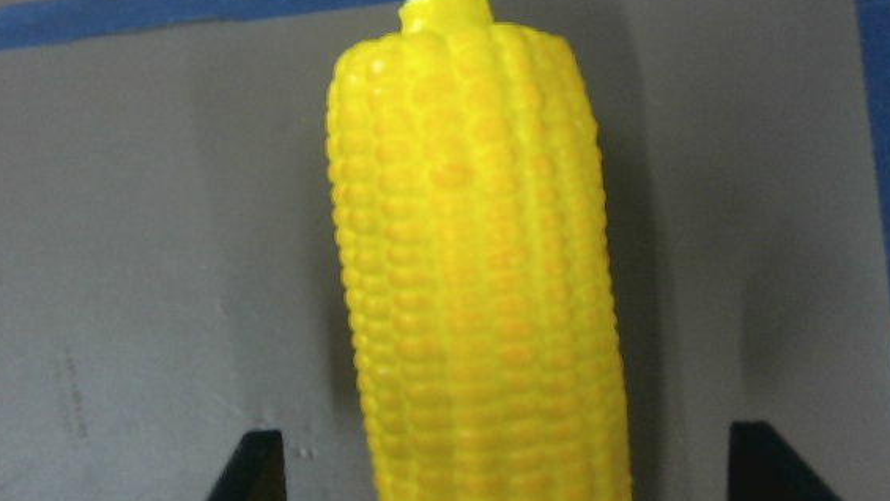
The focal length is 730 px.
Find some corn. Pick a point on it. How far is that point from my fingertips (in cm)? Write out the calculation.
Where the fingertips would meet: pixel (501, 444), depth ~ 16.0 cm
Corn: pixel (467, 163), depth ~ 11.6 cm
Forward = object depth - fingertip depth = 11.6 - 16.0 = -4.4 cm
Right of the fingertips ~ -0.9 cm
Down from the fingertips ~ -6.1 cm
Distance = sqrt(forward**2 + right**2 + down**2) = sqrt((-4.4)**2 + (-0.9)**2 + (-6.1)**2) = 7.6 cm
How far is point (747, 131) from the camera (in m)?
0.164
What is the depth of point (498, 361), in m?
0.119
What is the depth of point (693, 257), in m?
0.165
